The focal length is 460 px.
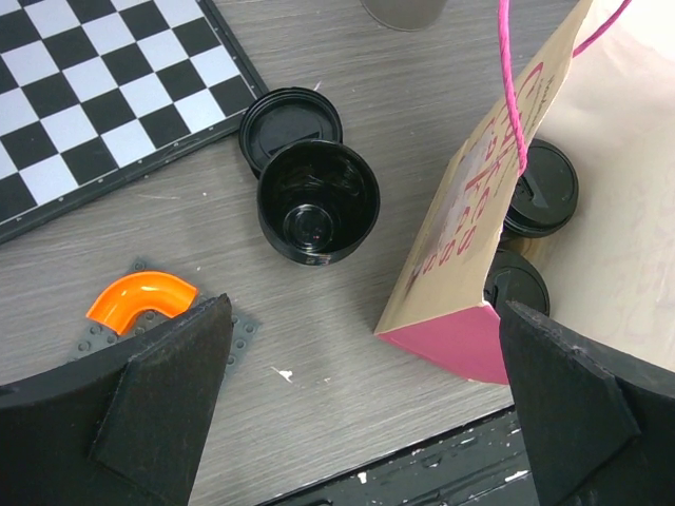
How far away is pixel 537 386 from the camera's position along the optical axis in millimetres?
113

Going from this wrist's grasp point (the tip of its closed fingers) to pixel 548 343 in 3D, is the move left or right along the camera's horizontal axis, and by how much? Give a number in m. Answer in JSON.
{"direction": "right", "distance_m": 0.042}

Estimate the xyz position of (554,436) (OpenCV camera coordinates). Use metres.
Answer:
(0.051, 0.043, 0.102)

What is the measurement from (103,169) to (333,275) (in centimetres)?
22.9

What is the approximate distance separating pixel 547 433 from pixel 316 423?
343 mm

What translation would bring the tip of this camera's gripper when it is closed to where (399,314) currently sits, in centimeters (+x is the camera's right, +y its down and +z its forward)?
(4.0, 3.0, 20.9)

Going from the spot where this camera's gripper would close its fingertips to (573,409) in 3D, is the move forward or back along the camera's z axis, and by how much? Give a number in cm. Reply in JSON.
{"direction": "back", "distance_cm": 5.7}

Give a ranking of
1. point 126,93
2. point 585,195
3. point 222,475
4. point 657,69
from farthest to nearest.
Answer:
point 126,93
point 222,475
point 585,195
point 657,69

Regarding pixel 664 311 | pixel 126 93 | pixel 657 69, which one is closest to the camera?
pixel 664 311

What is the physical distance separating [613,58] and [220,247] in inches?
13.86

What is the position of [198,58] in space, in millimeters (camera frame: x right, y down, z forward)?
(-134, -190, 455)

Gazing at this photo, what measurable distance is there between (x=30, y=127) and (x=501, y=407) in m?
0.51

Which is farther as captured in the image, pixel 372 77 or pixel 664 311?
pixel 372 77

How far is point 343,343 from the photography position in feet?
1.44

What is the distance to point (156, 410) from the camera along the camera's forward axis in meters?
0.10

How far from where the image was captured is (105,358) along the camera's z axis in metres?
0.10

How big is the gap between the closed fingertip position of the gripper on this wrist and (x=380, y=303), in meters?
0.30

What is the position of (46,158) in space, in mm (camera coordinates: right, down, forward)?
(-254, -83, 418)

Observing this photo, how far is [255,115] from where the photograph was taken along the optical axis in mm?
423

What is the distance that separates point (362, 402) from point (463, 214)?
8.88 inches

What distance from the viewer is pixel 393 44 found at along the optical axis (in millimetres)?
512

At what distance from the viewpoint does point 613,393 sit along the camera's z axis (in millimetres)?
77

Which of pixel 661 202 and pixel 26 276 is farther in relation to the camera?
pixel 26 276

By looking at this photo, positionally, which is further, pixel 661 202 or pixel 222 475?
pixel 222 475

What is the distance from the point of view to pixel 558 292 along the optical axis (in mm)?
354

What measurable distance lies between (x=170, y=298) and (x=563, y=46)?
34.6 centimetres

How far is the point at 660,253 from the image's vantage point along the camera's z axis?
26.0 cm
